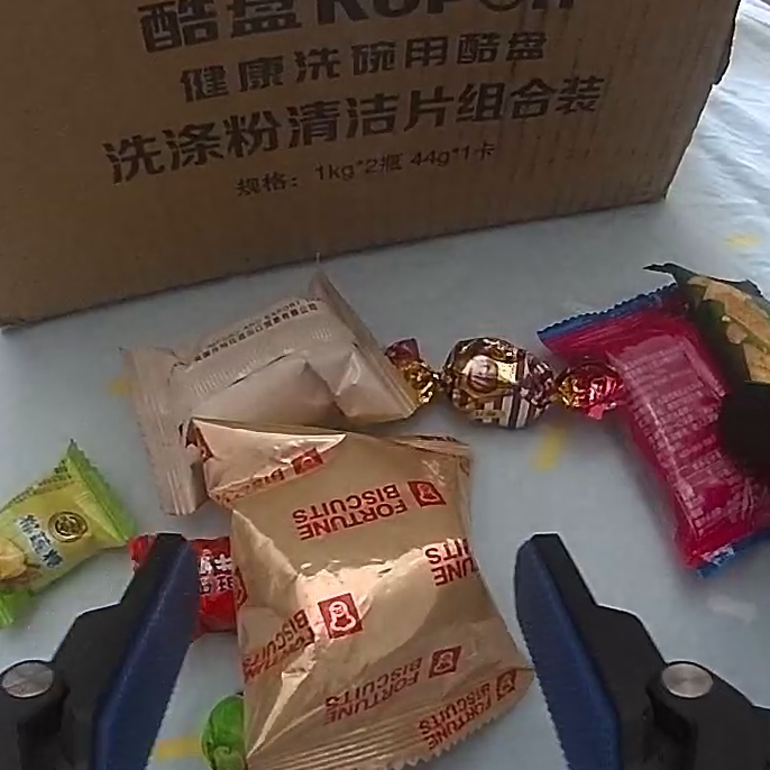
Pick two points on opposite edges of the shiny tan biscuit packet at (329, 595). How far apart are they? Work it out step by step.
Real size ≈ 4.3 cm
Edge pixels: (239, 608), (480, 574)
Size in pixels = sqrt((480 - 239)^2 + (608 - 574)^2) = 243 px
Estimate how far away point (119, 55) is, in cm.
13.2
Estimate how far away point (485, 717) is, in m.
0.12
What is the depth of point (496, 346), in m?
0.17
